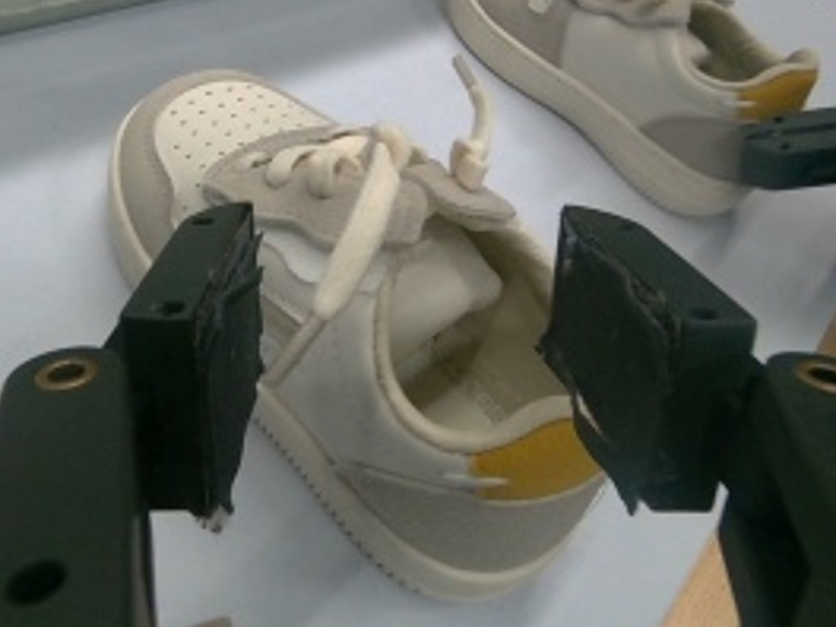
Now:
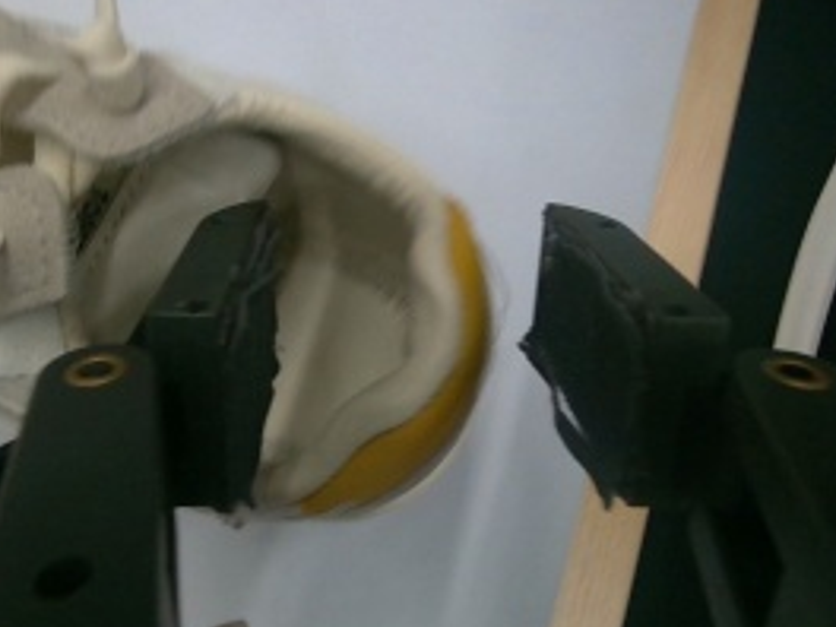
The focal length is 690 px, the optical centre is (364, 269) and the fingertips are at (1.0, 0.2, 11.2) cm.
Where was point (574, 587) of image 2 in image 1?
out of view
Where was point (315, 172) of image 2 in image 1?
[515, 318]
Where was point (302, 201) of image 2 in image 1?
[485, 343]
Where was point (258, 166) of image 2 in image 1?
[488, 285]
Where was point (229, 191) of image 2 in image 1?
[464, 292]
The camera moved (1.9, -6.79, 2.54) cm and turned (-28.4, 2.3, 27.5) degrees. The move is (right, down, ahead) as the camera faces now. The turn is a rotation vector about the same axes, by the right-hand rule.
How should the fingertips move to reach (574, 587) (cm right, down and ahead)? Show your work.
In image 1: out of view, so can't triangulate
Estimated depth ≈ 16.4 cm
Right of the camera = (x - centre x) * depth / focal length = (574 - 364) * 16.4 / 690 = 5.0 cm
Down from the camera = (y - centre y) * depth / focal length = (587 - 269) * 16.4 / 690 = 7.6 cm
Offset = (right, down, depth) - fingertips = (5.0, 7.6, 16.4) - (1.0, 0.2, 11.2) = (4.0, 7.4, 5.2) cm
Would closing now pinch that exact spot? no
